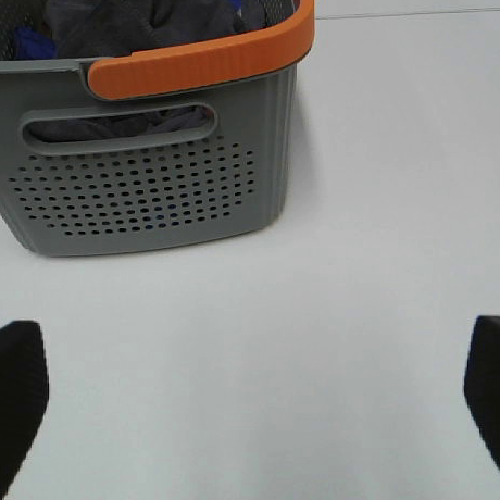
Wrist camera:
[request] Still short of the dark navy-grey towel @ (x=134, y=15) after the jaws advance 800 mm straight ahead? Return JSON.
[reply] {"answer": false}
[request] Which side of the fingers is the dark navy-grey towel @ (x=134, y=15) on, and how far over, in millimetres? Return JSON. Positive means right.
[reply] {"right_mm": -100}
